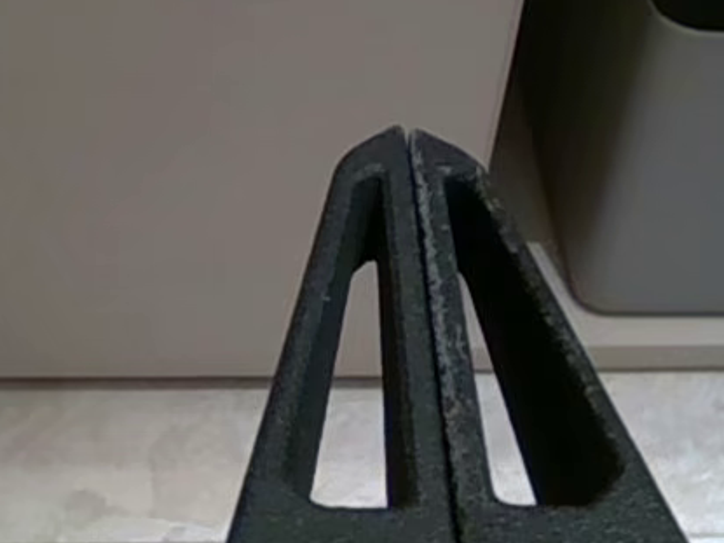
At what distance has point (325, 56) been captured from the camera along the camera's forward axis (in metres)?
0.649

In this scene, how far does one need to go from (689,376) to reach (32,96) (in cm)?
57.4

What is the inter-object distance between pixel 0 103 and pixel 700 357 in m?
0.583

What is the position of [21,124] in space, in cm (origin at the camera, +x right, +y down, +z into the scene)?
(-20.4, -8.8, 66.9)

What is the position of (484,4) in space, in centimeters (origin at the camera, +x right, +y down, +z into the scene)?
(6.6, -14.8, 62.9)

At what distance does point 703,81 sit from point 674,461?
317 mm

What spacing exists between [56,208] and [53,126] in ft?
0.241

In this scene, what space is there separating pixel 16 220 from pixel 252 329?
0.194m

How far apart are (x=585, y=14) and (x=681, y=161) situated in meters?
0.131

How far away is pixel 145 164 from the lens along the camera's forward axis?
704 mm

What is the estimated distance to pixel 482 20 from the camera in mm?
638

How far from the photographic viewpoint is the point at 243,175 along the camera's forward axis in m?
0.719

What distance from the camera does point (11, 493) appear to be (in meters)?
0.842

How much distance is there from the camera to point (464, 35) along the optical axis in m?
0.644

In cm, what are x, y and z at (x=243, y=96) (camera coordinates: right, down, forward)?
(-7.1, -10.3, 66.6)

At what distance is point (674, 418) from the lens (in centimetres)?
91.8

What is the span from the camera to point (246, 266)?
78.8 centimetres

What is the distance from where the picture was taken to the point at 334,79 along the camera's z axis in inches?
26.04
